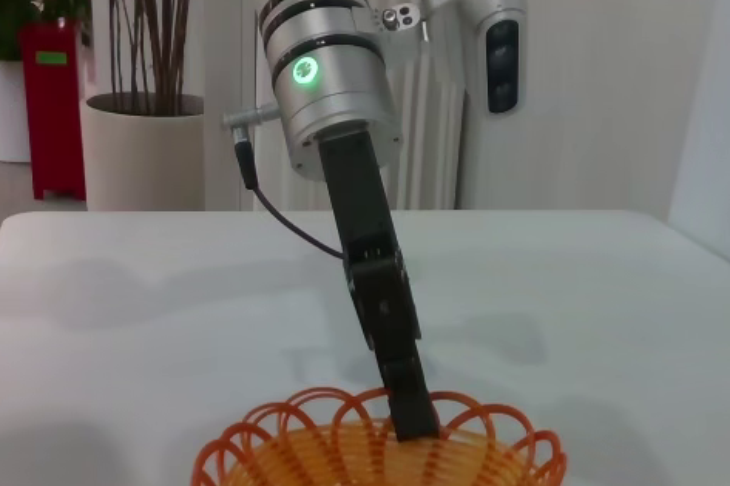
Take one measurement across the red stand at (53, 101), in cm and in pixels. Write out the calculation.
Actual size ~ 57.5 cm
Endpoints: (48, 24), (60, 192)
Size in the image = sqrt((60 - 48)**2 + (192 - 24)**2) = 168 px
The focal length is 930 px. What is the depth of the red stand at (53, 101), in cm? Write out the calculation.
Distance from the camera = focal length * actual size / size in the image = 930 * 57.5 / 168 = 318.3 cm
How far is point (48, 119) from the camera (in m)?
3.23
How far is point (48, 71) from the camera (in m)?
3.19
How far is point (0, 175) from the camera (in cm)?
343.7
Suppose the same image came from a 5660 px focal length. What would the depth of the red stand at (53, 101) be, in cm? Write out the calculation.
Distance from the camera = focal length * actual size / size in the image = 5660 * 57.5 / 168 = 1937.2 cm
